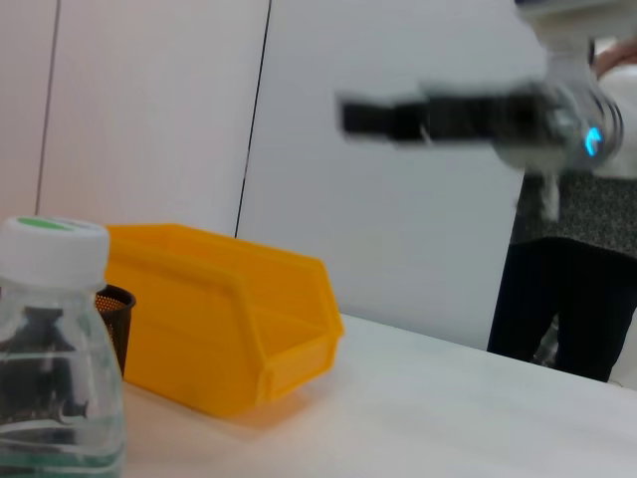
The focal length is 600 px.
Query: Need depth of the spot at column 195, row 196 from the camera. Tell me briefly.
Result: About 0.828 metres from the camera.
Query: Of the two, the yellow bin located at column 218, row 319 and the spot at column 278, row 164, which is closest to the camera? Answer in a sentence. If something is missing from the image, reply 'null'.
Result: The yellow bin located at column 218, row 319 sits closer.
Query: If you measured from the camera, would the spot at column 477, row 34 or the spot at column 482, row 403 be closer? Answer in a sentence.
Result: That's the spot at column 482, row 403.
